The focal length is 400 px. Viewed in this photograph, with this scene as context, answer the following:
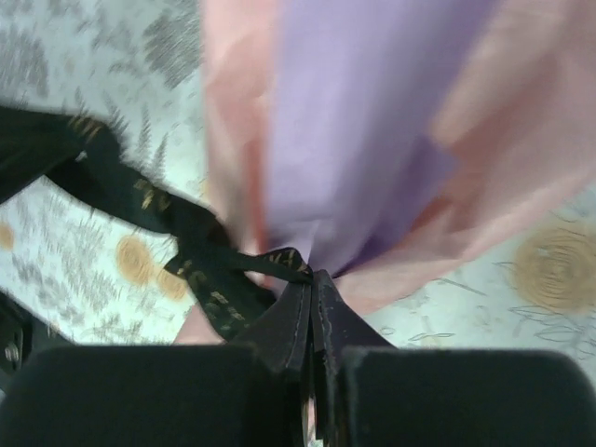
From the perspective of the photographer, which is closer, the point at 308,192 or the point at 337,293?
the point at 337,293

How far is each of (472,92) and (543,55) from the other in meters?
0.031

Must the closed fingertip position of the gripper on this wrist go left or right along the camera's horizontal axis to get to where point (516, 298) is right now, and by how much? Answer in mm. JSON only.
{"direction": "right", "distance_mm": 106}

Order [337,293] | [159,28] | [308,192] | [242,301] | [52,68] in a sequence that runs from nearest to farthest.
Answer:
1. [337,293]
2. [242,301]
3. [308,192]
4. [159,28]
5. [52,68]

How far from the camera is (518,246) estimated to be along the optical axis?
0.641 feet

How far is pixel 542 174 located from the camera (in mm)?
167

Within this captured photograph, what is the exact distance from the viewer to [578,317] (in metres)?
0.188

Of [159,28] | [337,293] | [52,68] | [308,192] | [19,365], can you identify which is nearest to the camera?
[337,293]

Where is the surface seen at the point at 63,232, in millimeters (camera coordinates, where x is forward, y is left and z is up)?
(359, 205, -8)

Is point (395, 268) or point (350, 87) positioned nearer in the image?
point (350, 87)

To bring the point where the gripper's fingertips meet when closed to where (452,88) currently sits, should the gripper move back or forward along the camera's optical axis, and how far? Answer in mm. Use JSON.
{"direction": "forward", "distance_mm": 24}

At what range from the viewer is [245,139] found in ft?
0.621

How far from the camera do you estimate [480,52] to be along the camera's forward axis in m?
0.169

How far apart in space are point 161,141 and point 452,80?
0.202m

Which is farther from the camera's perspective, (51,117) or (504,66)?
(51,117)

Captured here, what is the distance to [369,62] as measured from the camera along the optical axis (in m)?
0.162

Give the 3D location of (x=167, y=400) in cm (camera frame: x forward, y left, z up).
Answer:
(3.1, 1.0, -1.4)

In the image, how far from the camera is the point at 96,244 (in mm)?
342

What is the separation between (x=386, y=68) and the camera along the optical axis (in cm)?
16.2

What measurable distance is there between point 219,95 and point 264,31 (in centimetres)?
3.5

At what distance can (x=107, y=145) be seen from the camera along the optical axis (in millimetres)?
215

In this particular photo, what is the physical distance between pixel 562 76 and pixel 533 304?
108 millimetres

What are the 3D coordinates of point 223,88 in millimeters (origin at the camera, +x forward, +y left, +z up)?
(190, 34, 63)

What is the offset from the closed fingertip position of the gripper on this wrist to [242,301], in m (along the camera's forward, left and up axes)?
(0.002, 0.026, -0.009)

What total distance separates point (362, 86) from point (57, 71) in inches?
11.03

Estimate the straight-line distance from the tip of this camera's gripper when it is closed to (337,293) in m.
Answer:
0.036

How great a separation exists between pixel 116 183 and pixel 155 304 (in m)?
0.147
